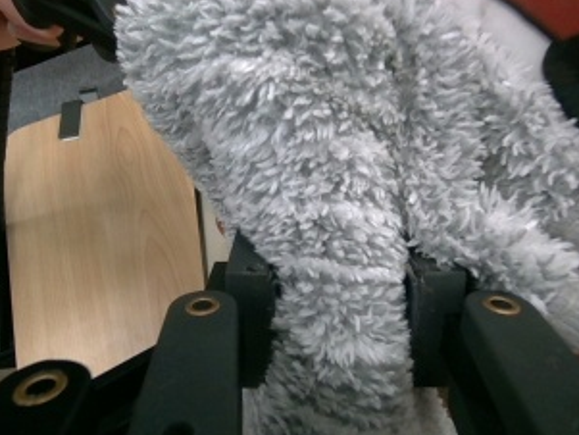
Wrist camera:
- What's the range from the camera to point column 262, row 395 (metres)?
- 0.083 m.
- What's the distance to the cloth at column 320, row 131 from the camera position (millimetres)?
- 77 mm.
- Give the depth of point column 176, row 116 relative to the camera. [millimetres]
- 82 mm.
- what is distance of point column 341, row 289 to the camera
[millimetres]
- 77 mm.
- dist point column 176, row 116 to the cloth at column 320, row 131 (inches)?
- 1.1 in.
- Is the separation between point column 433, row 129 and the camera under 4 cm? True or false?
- False.
